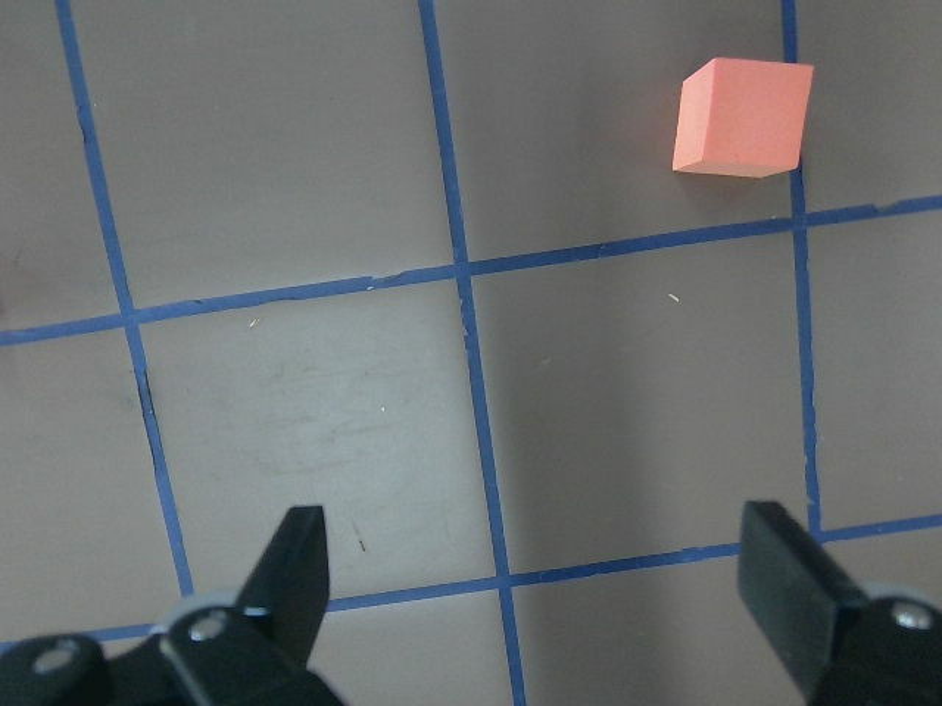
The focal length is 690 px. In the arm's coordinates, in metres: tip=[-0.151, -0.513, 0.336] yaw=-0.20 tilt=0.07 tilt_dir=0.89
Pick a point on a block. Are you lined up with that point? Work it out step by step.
Block: pixel (744, 106)
Going straight down, the gripper lands at: (494, 337)
Error right in the image ~ 0.151 m
Error up in the image ~ 0.146 m
Image right, in the arm's axes = (cos(yaw), sin(yaw)) = (cos(-0.20), sin(-0.20)) = (0.980, -0.199)
Image up, in the arm's axes = (-sin(yaw), cos(yaw)) = (0.199, 0.980)
Move = error right * image right + error up * image up = 0.151 * (0.980, -0.199) + 0.146 * (0.199, 0.980) = (0.177, 0.113) m
Target = tip + move = (-0.151, -0.513) + (0.177, 0.113) = (0.026, -0.400) m
Distance to move = sqrt(0.177**2 + 0.113**2) = 0.210 m
Lined up (within 0.02 m)? 0.210 >= 0.02, so no
